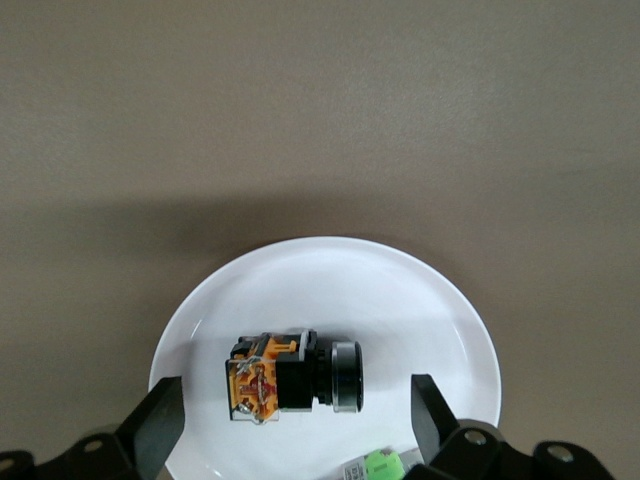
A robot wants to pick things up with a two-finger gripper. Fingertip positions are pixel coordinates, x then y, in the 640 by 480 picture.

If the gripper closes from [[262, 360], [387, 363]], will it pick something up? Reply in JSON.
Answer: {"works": false, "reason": "finger_hits_object"}

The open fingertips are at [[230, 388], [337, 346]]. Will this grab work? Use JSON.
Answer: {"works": false, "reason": "finger_hits_object"}

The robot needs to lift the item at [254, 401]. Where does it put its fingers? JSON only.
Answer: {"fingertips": [[220, 392], [376, 350]]}

